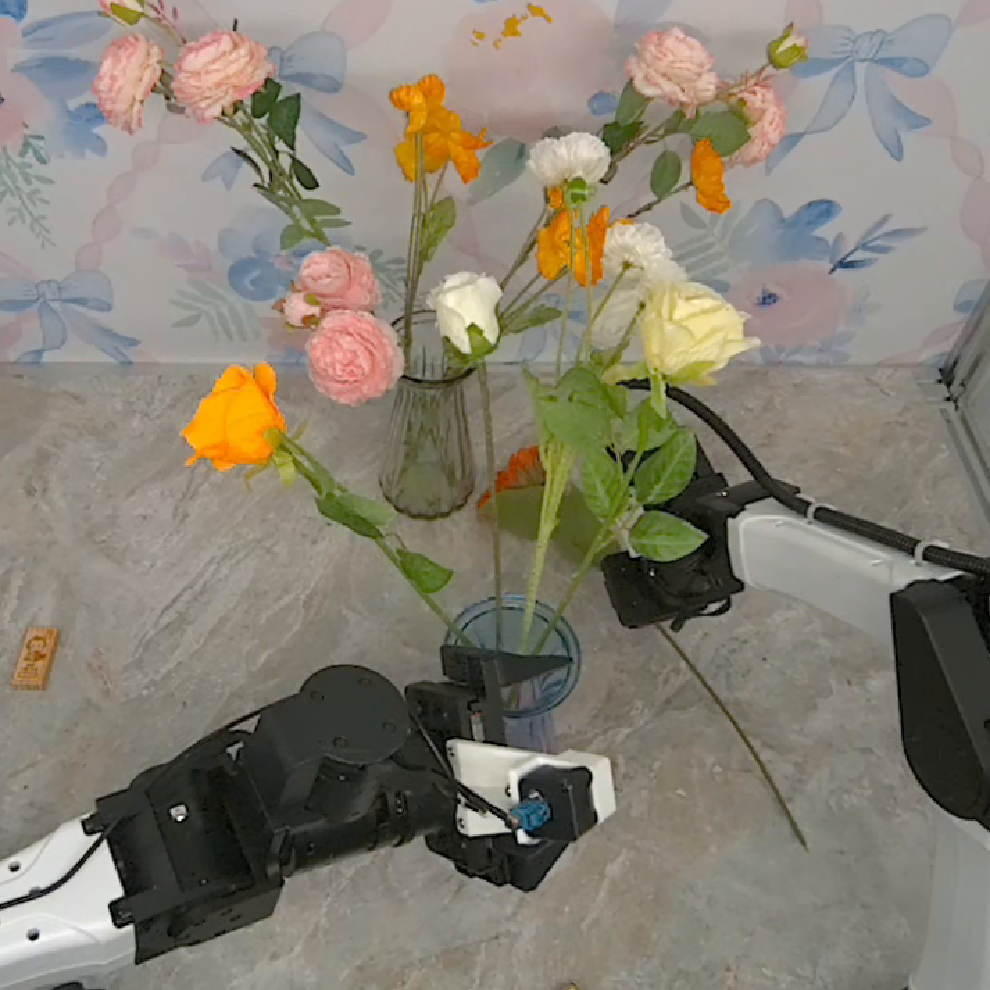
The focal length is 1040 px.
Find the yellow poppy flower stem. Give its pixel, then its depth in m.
(432, 142), 0.863 m
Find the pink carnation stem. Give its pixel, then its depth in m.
(354, 354), 0.776 m
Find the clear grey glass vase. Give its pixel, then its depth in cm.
(426, 451), 102.7 cm
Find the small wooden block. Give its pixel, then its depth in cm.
(38, 647), 98.7 cm
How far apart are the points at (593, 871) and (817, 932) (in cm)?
18.2
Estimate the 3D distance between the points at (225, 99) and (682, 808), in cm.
69.6
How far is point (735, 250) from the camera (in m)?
1.144
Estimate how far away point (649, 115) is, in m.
0.868
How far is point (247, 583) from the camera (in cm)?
104.8
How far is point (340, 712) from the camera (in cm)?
50.1
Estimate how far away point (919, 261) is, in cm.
115.1
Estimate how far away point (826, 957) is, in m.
0.830
